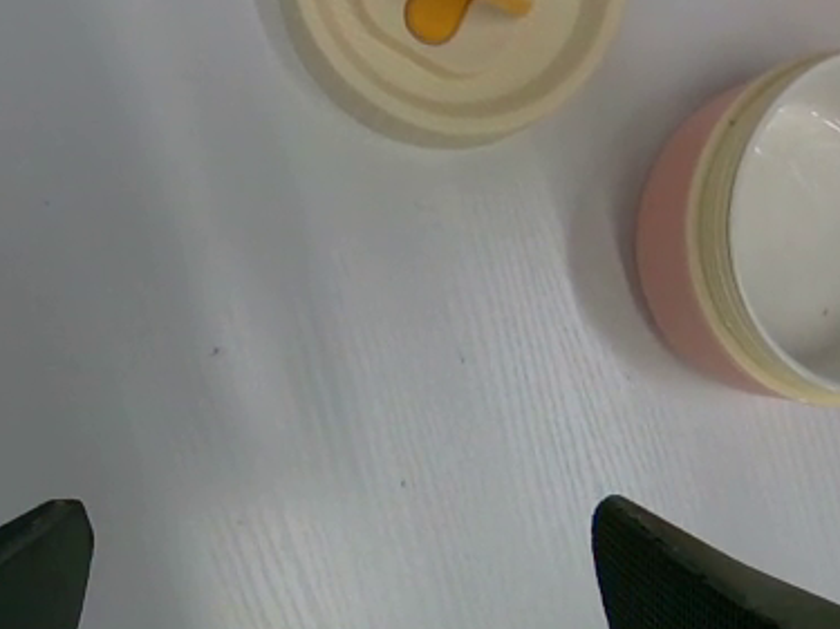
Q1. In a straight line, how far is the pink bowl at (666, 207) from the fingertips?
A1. 19.9 centimeters

